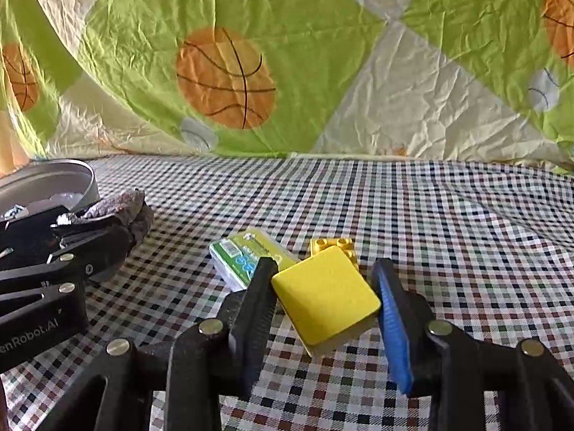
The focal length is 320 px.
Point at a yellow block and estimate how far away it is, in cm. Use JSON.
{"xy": [329, 303], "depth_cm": 9.7}
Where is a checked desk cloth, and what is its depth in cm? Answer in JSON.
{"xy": [512, 254], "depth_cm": 26.7}
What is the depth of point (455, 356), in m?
0.062
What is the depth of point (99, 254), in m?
0.129
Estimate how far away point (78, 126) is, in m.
0.481
